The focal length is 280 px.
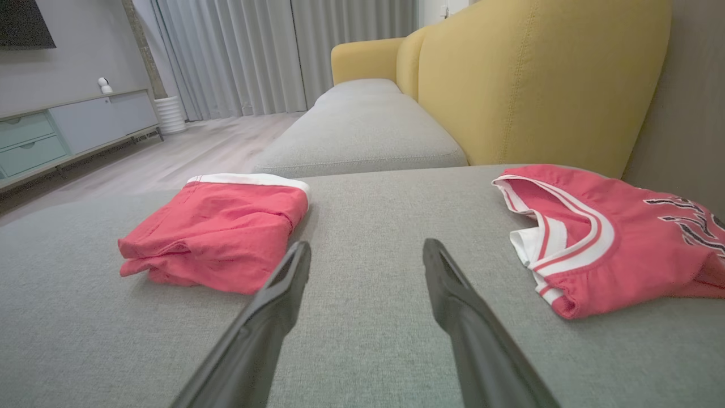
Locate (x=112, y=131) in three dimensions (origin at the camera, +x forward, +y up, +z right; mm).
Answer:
(2251, 796, -2089)

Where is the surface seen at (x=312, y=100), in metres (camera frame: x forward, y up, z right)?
(3.670, 1.669, -0.668)

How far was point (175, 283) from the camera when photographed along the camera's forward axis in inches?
9.93

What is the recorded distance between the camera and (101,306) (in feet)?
0.783

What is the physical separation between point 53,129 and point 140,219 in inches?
92.99

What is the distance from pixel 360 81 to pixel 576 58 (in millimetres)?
2128

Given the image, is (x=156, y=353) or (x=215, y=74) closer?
(x=156, y=353)

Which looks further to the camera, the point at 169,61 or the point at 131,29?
the point at 169,61

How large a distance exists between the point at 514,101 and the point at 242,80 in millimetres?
3859

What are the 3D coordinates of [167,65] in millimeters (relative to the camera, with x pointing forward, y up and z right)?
(3272, 1951, -2358)

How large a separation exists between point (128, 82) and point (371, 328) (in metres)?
3.884

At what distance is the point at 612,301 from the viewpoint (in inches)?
7.44

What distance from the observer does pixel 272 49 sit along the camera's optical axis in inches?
132.15

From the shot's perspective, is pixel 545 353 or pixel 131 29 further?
pixel 131 29

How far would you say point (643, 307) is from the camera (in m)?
0.200

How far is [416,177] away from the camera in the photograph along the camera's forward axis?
0.430 metres

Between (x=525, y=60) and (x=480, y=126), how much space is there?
0.164 meters

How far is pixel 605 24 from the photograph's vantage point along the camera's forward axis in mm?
458

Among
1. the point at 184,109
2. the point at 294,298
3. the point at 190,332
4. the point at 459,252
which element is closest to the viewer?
the point at 294,298

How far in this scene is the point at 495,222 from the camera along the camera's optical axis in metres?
0.298

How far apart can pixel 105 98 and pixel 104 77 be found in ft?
1.945

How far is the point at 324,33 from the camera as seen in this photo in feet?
10.785

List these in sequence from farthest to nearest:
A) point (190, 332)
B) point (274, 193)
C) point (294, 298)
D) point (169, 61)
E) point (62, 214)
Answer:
point (169, 61), point (62, 214), point (274, 193), point (190, 332), point (294, 298)
